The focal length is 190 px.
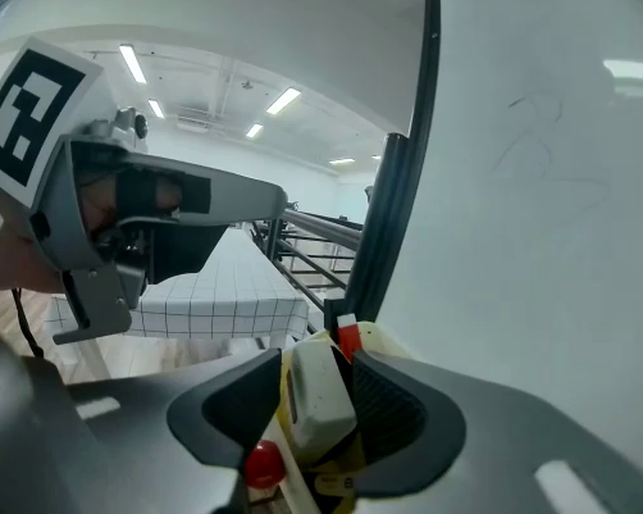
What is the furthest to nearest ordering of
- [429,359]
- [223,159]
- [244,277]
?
[223,159] → [244,277] → [429,359]

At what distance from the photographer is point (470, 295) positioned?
0.102 metres

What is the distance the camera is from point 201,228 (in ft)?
0.417

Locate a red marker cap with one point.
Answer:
(347,341)

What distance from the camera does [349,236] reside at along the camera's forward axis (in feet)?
2.640

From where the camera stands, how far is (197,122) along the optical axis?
441.4cm

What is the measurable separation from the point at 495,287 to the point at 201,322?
0.639 meters

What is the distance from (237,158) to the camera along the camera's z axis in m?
5.215

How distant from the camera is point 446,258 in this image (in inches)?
4.66

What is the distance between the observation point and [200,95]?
3453mm

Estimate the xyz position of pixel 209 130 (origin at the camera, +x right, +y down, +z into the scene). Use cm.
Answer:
(-331.6, -373.8, 465.7)

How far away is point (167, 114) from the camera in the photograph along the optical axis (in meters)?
3.894

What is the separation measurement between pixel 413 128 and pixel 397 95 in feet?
7.547

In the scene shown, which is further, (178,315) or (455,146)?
(178,315)

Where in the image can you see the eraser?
(315,397)

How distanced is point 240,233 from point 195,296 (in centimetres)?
108.5

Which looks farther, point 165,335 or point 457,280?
point 165,335

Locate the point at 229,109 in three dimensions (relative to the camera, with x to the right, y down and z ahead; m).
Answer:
(-2.480, -3.967, 4.198)

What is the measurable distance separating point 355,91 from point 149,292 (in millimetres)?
2060
